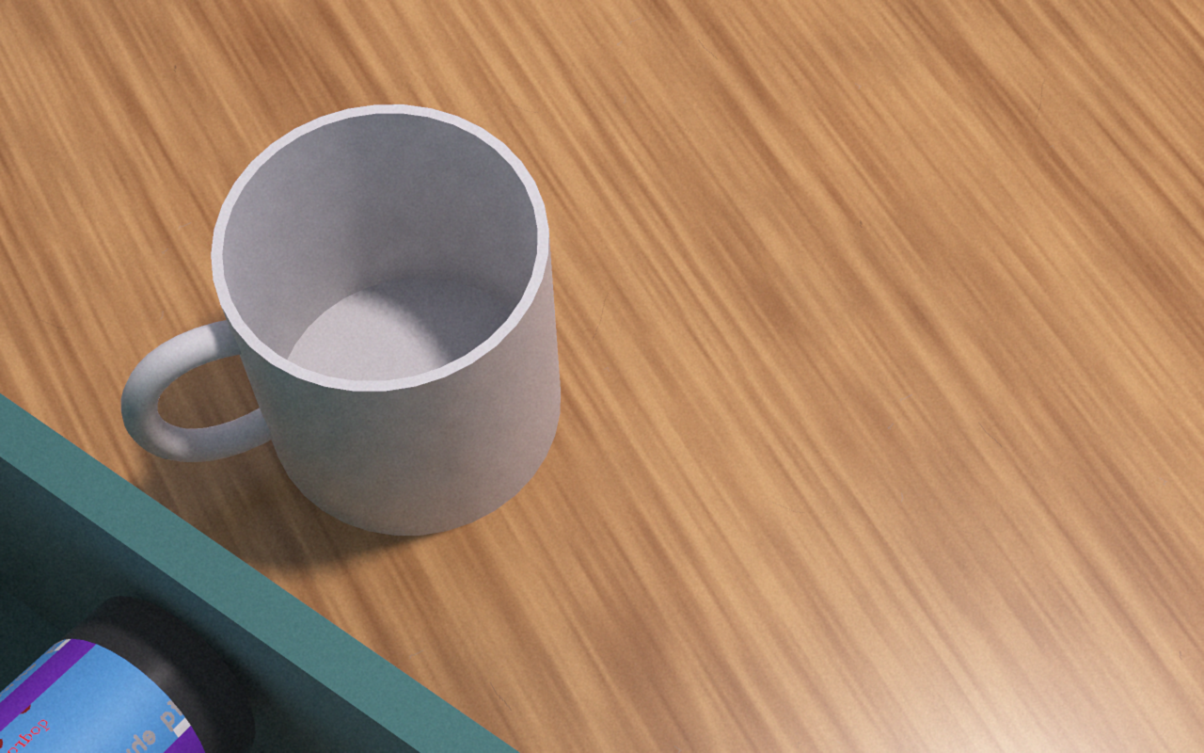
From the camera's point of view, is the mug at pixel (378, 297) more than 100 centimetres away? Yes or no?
no

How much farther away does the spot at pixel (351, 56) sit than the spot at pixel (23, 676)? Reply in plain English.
The spot at pixel (351, 56) is farther from the camera than the spot at pixel (23, 676) by 26 centimetres.

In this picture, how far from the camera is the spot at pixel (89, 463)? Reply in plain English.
Seen from the camera, the spot at pixel (89, 463) lies at a depth of 40 centimetres.

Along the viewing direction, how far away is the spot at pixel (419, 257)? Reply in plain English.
The distance between the camera and the spot at pixel (419, 257) comes out to 61 centimetres.

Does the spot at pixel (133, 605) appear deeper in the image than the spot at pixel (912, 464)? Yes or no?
no

